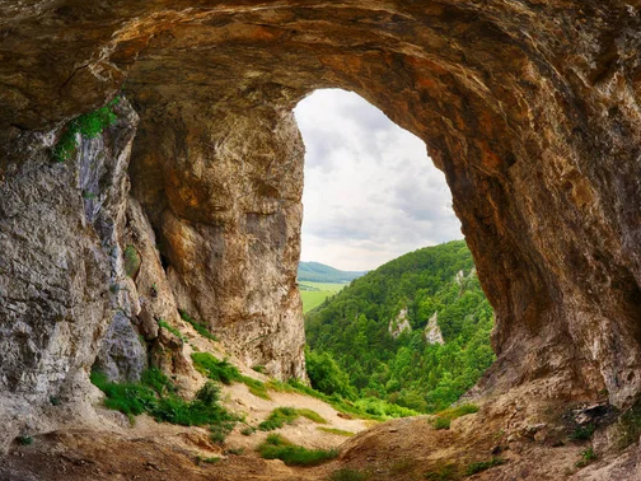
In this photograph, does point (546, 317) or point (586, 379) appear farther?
point (546, 317)

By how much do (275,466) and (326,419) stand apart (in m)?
9.02

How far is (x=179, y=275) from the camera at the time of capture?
25.1m

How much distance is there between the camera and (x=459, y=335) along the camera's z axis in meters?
60.8

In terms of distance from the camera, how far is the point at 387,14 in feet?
29.8

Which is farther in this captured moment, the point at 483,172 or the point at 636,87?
the point at 483,172

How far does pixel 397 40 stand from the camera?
33.2ft

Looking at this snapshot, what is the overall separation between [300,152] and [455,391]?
23.7m

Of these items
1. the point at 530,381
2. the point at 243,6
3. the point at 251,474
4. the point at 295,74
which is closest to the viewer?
the point at 243,6

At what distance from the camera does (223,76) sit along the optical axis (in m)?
17.9

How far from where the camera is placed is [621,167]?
7.08m

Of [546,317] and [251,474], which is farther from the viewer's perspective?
[546,317]

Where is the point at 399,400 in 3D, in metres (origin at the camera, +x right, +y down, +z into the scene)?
(6.73, 13.46, 41.07)

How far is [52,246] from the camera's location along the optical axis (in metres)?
10.9

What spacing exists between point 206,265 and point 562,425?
18.9m

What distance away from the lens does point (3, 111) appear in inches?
343

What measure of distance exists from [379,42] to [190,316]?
59.6 feet

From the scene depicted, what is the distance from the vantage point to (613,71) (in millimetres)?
5917

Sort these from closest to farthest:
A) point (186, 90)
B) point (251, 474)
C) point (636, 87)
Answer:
point (636, 87), point (251, 474), point (186, 90)

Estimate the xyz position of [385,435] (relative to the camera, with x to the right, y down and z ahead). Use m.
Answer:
(1.82, 5.39, 13.46)

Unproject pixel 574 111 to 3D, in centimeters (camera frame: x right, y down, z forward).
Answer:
(411, -209, 772)

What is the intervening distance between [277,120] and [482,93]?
14.1m

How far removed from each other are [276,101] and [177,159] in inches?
229
